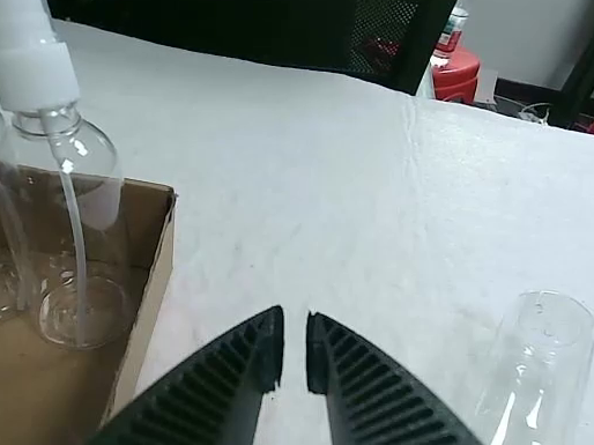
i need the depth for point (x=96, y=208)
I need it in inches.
I'd say 7 in.

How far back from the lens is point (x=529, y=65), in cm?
Approximately 204 cm.

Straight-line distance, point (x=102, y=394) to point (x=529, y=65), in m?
I get 2.19 m.

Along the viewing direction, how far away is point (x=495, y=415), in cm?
Around 23 cm.

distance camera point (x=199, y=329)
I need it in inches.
It's 9 in away.

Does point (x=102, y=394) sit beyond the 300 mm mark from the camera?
no

